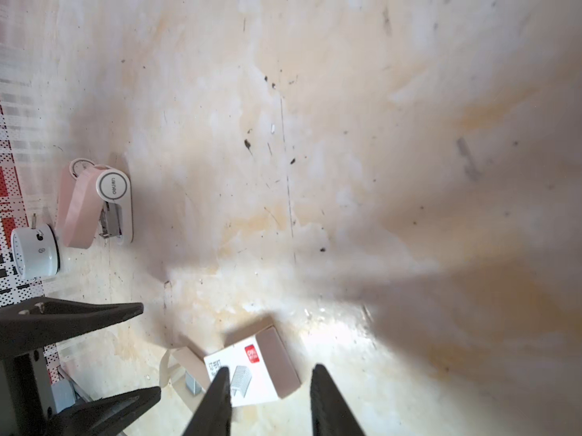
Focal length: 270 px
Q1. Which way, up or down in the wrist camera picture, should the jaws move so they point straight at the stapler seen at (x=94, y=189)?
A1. Up

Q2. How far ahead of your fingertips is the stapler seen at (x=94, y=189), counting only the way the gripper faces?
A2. 142 mm

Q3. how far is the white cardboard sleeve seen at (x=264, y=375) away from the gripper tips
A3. 39 mm

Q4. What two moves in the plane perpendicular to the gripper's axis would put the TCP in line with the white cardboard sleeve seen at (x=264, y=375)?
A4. 1 mm to the left, then 30 mm down

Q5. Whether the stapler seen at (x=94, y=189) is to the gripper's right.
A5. No

